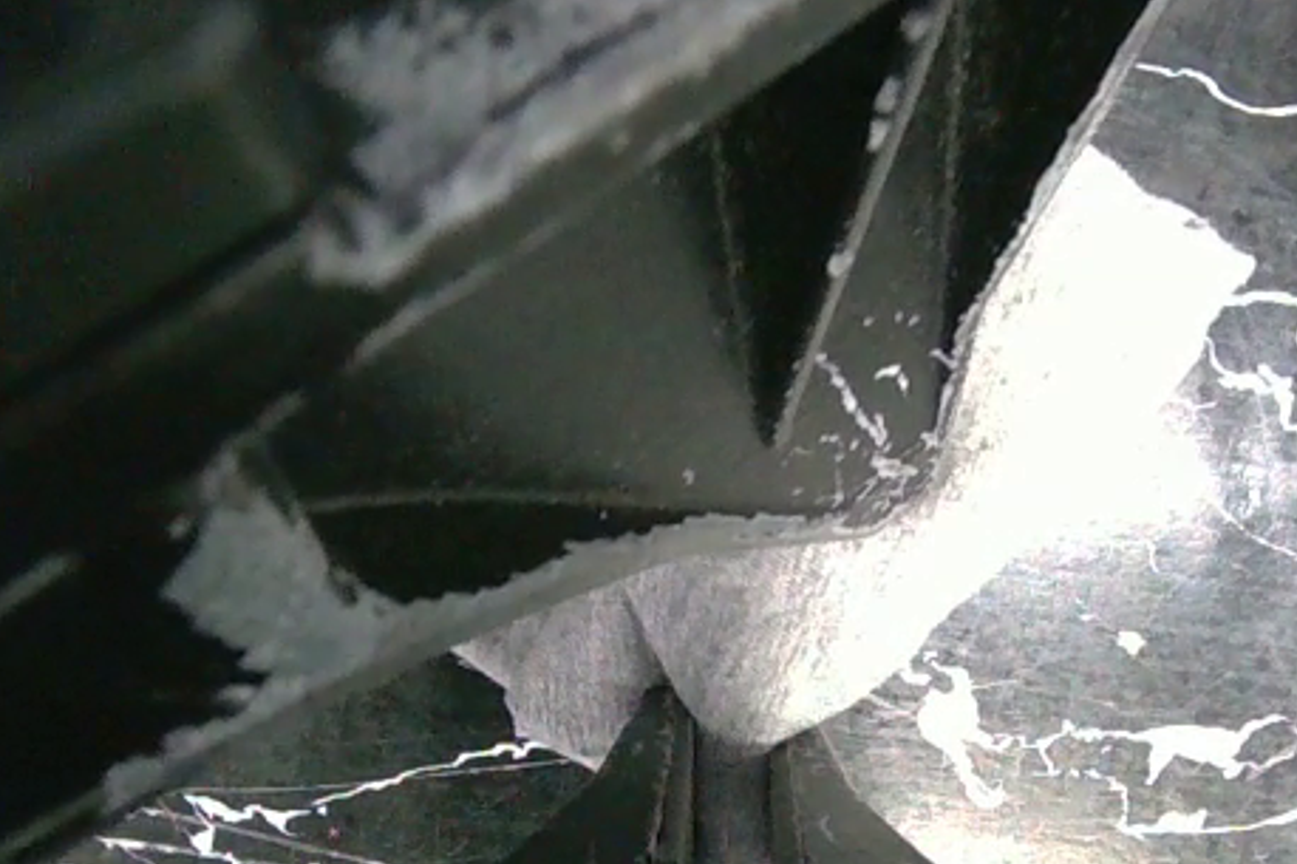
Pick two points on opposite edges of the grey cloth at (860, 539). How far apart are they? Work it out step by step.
True size: about 10.7 cm
Opposite edges: (585, 761), (1228, 245)
Size in pixels = sqrt((1228 - 585)^2 + (761 - 245)^2) = 824 px
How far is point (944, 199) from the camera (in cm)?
8.2
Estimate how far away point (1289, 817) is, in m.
0.175
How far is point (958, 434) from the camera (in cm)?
11.8
